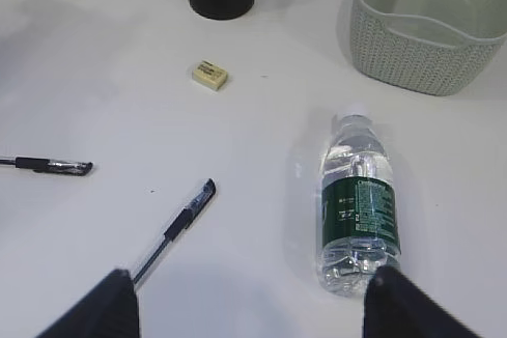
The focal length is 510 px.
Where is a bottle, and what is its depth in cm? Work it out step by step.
Position in the image: (359, 218)
Edge pixels: (322, 201), (394, 202)
Size in the image = sqrt((394 - 322)^2 + (202 - 201)^2) = 72 px
True size: about 5.6 cm
Depth = focal length * true size / size in the image = 510 * 5.6 / 72 = 39.7 cm
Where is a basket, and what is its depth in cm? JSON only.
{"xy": [437, 7], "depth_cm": 61.1}
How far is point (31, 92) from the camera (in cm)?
52.3
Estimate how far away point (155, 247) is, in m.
0.430
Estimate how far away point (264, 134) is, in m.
0.502
